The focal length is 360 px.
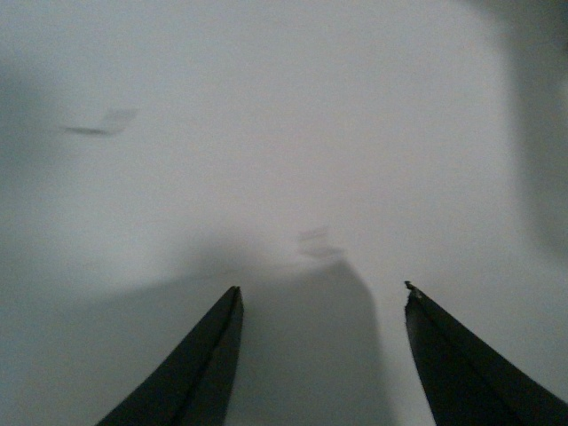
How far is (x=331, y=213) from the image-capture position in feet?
0.435

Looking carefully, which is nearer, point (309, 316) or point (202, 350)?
point (202, 350)

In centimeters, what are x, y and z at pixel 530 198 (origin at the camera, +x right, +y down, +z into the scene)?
(11.1, -0.9, 15.8)

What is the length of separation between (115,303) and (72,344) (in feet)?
0.049

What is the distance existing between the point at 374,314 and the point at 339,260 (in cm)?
2.1

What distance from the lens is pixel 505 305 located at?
12.8 cm

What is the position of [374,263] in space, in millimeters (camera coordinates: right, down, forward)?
(32, 16, 125)

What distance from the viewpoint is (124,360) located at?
9.8cm

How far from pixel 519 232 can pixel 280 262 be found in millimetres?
104

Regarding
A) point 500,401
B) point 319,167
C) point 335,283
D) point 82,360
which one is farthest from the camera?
point 319,167

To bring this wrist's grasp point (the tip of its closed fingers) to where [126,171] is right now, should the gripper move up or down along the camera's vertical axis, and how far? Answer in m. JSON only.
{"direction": "up", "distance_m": 0.038}

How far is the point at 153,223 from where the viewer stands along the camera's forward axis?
11.8cm

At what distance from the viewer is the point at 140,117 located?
0.138 meters

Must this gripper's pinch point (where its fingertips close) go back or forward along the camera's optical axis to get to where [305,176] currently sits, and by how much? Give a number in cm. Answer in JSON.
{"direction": "forward", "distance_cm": 3.7}

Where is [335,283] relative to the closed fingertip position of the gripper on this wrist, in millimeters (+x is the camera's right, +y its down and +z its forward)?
(9, 1, 18)

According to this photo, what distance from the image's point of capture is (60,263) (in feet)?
0.352

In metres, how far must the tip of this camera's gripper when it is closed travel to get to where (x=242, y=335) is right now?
0.026

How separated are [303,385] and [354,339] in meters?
0.022

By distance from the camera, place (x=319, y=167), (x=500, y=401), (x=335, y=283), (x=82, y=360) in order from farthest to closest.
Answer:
(x=319, y=167) > (x=335, y=283) > (x=82, y=360) > (x=500, y=401)

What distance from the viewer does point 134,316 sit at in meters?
0.104

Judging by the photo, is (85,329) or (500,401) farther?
(85,329)

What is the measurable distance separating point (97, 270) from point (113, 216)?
19 millimetres

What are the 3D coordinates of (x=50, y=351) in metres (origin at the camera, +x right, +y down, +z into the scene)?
(-0.064, 0.037, 0.097)

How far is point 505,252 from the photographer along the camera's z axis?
140mm

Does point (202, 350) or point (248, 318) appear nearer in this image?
point (202, 350)

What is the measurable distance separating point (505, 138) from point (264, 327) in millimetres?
153

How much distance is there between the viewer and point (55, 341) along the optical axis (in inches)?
3.85
